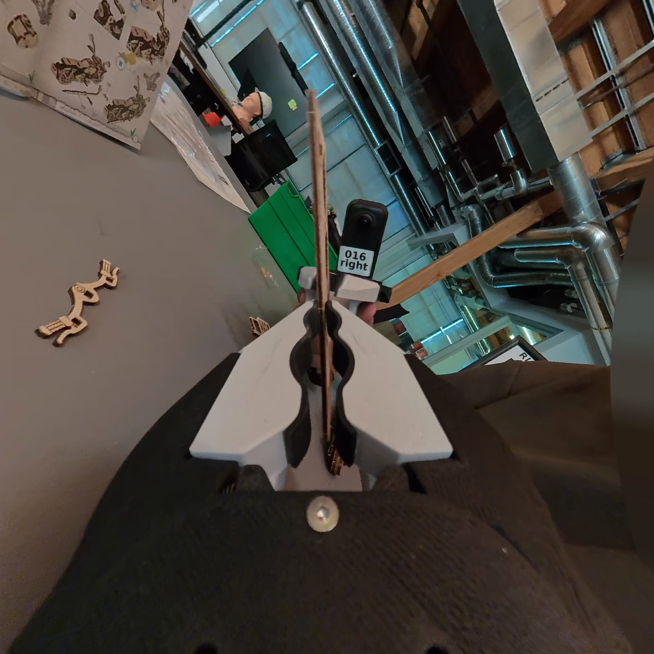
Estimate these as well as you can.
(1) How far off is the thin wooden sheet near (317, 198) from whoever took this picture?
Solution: The camera depth at the thin wooden sheet near (317, 198) is 0.12 meters.
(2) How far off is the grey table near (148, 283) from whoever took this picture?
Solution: The grey table near (148, 283) appears at a camera distance of 0.17 meters.
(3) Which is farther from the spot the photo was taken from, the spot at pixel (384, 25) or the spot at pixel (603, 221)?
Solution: Comparing how far the spot at pixel (384, 25) and the spot at pixel (603, 221) are from the camera, the farther is the spot at pixel (384, 25).
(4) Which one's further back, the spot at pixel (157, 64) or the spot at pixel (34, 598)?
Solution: Between the spot at pixel (157, 64) and the spot at pixel (34, 598), the one lying at greater depth is the spot at pixel (157, 64).
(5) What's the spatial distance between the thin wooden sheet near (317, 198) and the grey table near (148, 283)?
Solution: Between the thin wooden sheet near (317, 198) and the grey table near (148, 283), the distance is 0.12 meters.
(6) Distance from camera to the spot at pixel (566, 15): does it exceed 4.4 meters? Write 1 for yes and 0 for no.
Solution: 0
